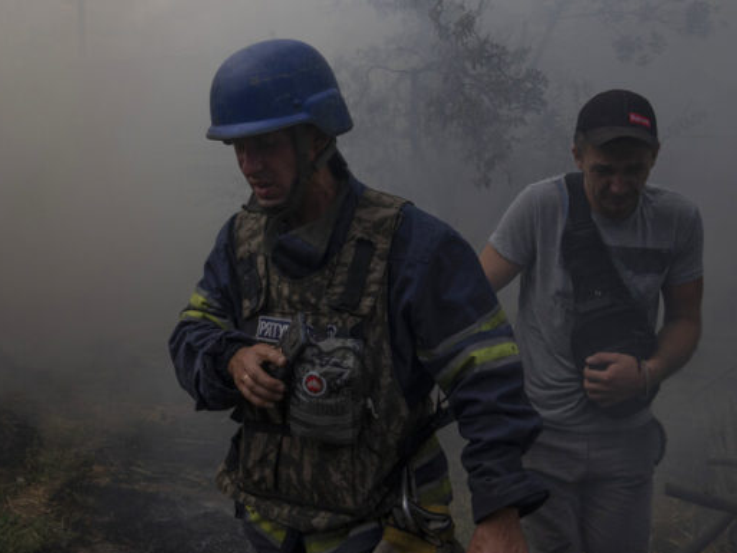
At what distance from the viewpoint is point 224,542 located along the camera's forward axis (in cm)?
457

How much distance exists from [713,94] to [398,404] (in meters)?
15.4

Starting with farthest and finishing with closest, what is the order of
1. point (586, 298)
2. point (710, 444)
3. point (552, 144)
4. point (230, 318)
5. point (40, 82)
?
point (40, 82)
point (552, 144)
point (710, 444)
point (586, 298)
point (230, 318)

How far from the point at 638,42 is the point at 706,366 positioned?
570 cm

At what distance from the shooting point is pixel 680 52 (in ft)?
46.3

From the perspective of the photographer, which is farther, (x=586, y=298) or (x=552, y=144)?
(x=552, y=144)

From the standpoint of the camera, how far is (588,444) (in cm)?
259

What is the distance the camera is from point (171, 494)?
5268 mm

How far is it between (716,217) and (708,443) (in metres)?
9.41

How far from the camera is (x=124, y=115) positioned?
1586 centimetres

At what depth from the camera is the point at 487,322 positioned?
1.70m

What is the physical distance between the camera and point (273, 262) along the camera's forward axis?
185 cm

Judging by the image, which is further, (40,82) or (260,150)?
(40,82)

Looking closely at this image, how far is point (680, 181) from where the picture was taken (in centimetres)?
1436

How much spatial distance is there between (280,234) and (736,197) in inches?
580

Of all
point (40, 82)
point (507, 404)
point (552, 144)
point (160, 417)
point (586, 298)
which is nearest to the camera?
point (507, 404)

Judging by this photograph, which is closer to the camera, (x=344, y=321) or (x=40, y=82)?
(x=344, y=321)

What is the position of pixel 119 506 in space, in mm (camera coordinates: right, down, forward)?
(-1760, 1628, 4957)

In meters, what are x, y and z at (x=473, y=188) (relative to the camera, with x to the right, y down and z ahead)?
(1.64, -1.38, 11.38)

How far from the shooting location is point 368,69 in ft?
33.2

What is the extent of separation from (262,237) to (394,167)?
8700 millimetres

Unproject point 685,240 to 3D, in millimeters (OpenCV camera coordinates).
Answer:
(1142, -130, 2654)

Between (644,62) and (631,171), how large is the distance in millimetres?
10088
